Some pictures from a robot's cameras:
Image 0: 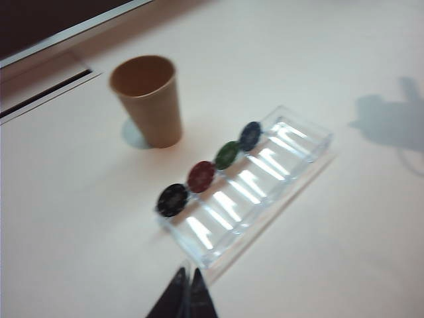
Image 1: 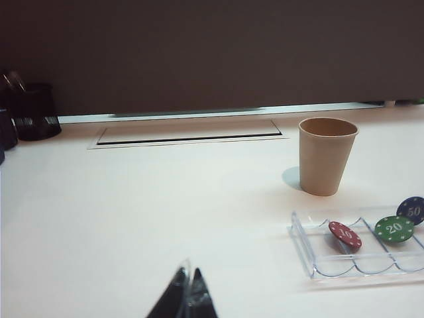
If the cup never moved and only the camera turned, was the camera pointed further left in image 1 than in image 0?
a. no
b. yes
b. yes
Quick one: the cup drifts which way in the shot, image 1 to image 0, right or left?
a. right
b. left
b. left
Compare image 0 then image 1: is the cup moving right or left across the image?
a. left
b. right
b. right
